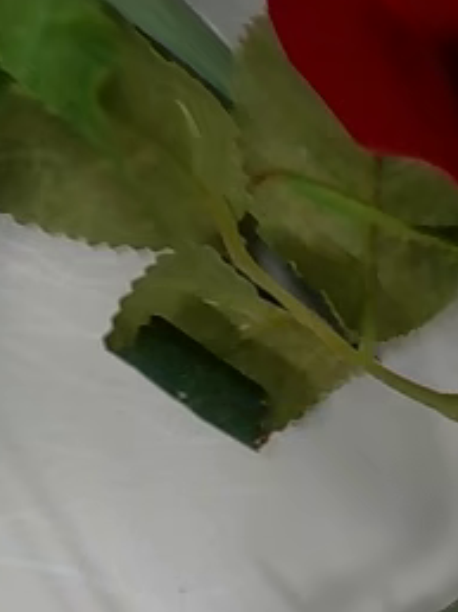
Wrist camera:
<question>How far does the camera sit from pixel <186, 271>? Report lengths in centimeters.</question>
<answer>12.9 centimeters</answer>
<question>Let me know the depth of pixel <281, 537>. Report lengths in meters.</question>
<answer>0.151 meters</answer>
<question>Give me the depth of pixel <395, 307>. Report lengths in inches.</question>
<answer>4.4 inches</answer>
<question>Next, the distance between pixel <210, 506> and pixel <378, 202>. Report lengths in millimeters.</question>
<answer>70 millimeters</answer>
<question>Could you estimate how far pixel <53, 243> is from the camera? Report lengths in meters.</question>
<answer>0.144 meters</answer>
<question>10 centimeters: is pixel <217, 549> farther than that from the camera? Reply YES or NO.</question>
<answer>YES</answer>
